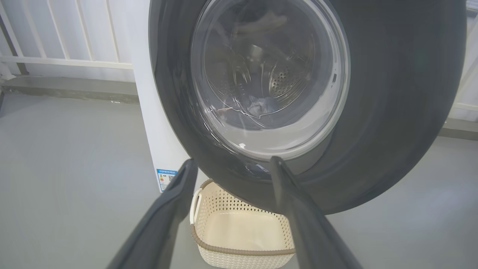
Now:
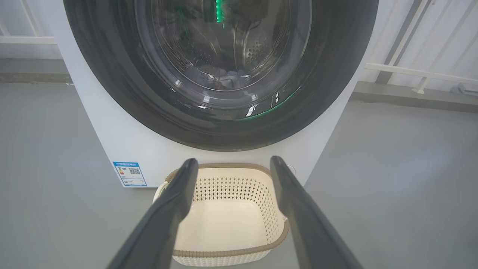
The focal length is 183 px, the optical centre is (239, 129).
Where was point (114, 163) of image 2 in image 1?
[157, 170]
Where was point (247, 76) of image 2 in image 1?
[273, 103]
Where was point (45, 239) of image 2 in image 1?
[93, 232]
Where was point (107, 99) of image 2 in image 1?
[162, 117]
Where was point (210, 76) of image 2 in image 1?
[241, 102]
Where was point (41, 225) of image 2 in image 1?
[89, 220]
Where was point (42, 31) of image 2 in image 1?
[96, 57]
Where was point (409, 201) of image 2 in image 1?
[427, 225]
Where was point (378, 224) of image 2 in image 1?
[394, 245]
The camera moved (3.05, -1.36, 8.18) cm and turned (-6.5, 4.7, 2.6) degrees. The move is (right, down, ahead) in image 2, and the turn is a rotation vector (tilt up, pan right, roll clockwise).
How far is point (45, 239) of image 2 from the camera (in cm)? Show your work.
In image 1: (93, 232)
Lens distortion: too large to triangulate
Depth by eye ≈ 41.4 cm
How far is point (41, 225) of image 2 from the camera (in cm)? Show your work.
In image 1: (89, 220)
Lens distortion: too large to triangulate
Depth by eye ≈ 44.0 cm
